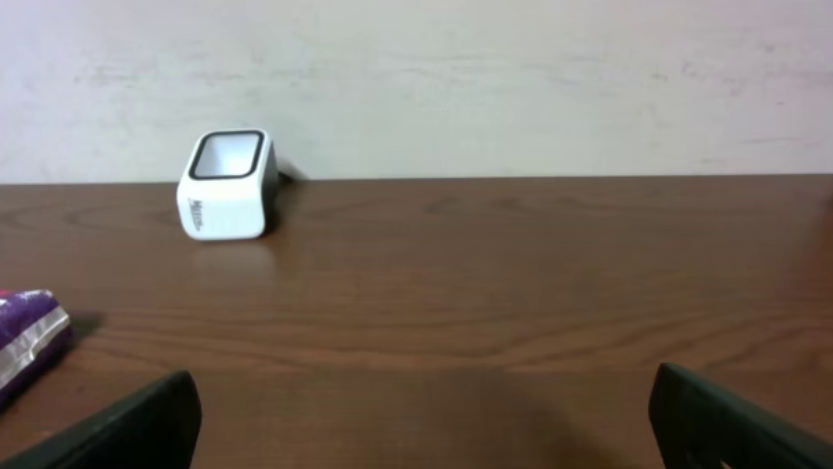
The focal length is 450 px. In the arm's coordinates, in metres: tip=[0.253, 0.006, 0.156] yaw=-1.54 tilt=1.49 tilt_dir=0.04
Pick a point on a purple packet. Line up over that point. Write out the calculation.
Purple packet: at (25, 319)
Going straight down, the gripper lands: below the image
Error right in the image ≈ -0.280 m
Error up in the image ≈ 0.175 m
Image right, in the arm's axes = (cos(yaw), sin(yaw)) = (cos(-1.54), sin(-1.54)) = (0.031, -1.000)
Image up, in the arm's axes = (-sin(yaw), cos(yaw)) = (1.000, 0.031)
Move = error right × image right + error up × image up = -0.280 × (0.031, -1.000) + 0.175 × (1.000, 0.031) = (0.166, 0.285) m
Goal = tip + move = (0.253, 0.006) + (0.166, 0.285) = (0.419, 0.291) m
Length of the move = √(0.166² + 0.285²) = 0.330 m
Lined up already (within 0.02 m)? 0.330 ≥ 0.02, so no
